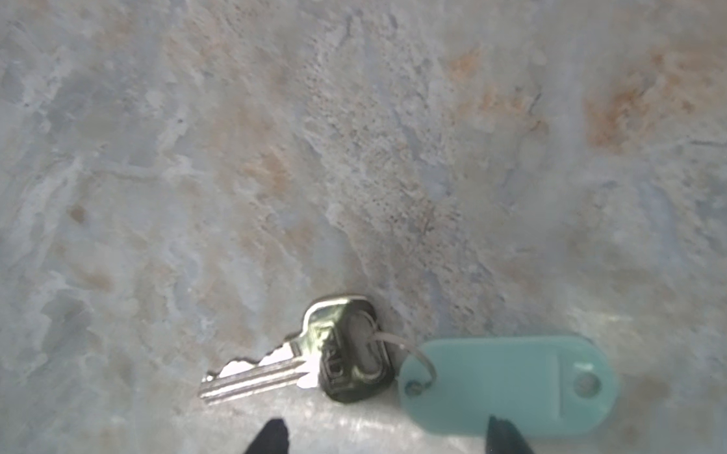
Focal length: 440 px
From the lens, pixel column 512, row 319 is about 10.2 cm away.
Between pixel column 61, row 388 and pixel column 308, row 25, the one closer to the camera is pixel column 308, row 25.
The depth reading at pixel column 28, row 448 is 14.1 cm.
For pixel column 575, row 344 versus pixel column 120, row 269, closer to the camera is pixel column 575, row 344.
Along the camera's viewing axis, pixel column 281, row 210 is 11.0 cm out.
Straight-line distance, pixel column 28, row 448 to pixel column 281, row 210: 10.6 cm.
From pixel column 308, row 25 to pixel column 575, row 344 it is 9.3 cm.
